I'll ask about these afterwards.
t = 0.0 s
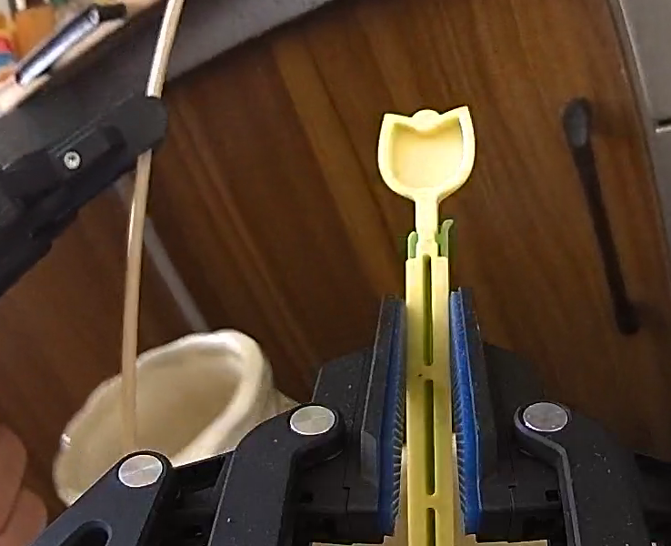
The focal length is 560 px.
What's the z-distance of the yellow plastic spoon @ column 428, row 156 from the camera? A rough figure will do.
129 millimeters
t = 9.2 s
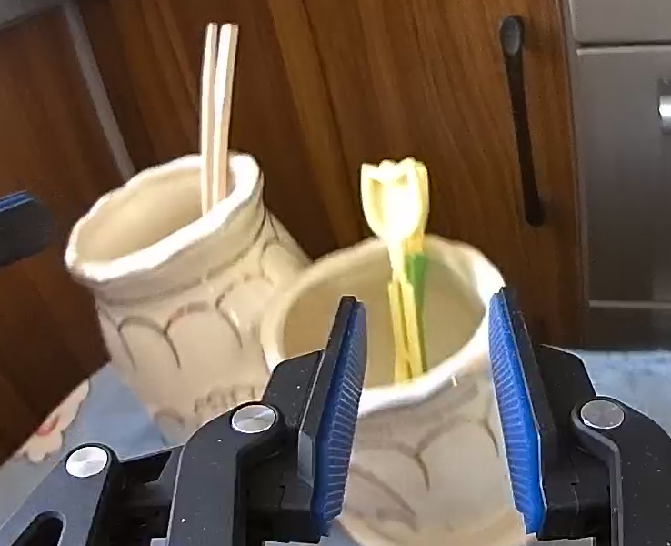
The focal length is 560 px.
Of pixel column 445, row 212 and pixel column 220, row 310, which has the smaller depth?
pixel column 220, row 310
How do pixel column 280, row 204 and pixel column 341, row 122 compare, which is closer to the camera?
pixel column 341, row 122
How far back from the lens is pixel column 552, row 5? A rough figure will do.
295 millimeters
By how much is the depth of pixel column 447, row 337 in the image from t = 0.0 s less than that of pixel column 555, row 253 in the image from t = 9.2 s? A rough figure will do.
290 millimeters
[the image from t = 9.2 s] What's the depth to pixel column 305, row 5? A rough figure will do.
377 millimeters
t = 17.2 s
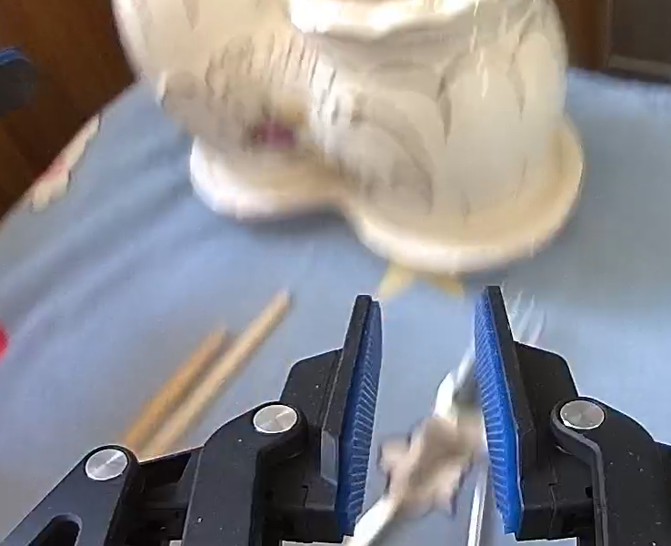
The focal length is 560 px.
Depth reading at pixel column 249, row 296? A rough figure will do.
243 millimeters
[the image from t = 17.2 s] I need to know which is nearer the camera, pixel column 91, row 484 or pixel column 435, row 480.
pixel column 91, row 484
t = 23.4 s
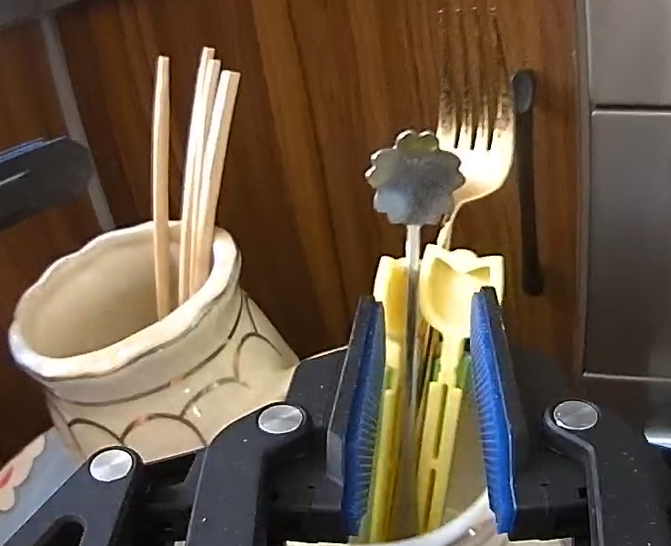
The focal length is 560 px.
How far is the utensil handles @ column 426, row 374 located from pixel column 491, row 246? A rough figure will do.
226 millimeters
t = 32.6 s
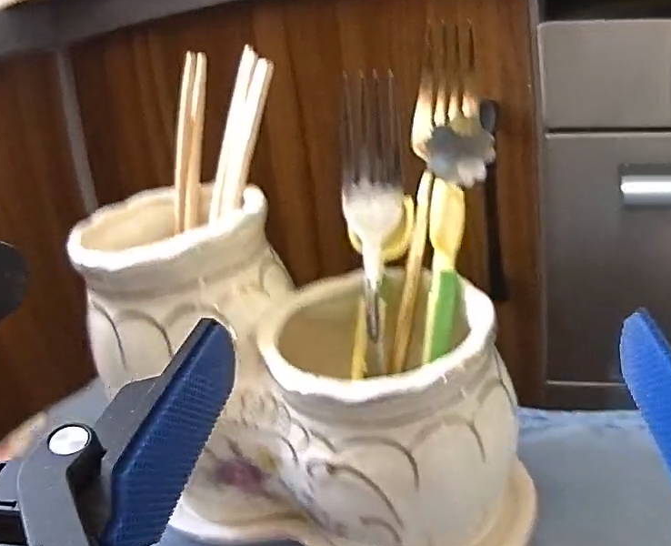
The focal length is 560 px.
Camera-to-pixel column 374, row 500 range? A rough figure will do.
168 millimeters
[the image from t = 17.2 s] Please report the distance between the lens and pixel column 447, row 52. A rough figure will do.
138 millimeters
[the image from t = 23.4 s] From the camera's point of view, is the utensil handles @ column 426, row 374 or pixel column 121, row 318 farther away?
pixel column 121, row 318
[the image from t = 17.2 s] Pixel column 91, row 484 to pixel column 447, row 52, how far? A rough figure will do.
129 millimeters
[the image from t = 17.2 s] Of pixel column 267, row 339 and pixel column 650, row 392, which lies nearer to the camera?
pixel column 650, row 392
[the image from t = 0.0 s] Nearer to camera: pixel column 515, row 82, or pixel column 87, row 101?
pixel column 515, row 82
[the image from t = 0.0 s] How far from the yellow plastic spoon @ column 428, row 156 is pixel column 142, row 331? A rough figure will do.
491 millimeters
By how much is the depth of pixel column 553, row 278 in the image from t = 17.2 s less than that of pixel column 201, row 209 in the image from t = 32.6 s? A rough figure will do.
44 millimeters
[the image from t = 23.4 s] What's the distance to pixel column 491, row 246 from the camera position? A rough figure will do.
372 millimeters
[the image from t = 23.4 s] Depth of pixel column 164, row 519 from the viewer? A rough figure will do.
76 millimeters
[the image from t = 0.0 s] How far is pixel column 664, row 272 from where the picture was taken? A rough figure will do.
291 millimeters
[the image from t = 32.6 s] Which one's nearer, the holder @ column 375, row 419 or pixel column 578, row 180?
the holder @ column 375, row 419
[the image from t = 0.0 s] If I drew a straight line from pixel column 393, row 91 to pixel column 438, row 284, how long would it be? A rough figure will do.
230 millimeters
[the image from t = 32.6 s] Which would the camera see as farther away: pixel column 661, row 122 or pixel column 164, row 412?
pixel column 661, row 122
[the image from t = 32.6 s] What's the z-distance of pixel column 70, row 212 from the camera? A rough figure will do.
570 millimeters
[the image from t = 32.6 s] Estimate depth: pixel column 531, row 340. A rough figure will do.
432 millimeters
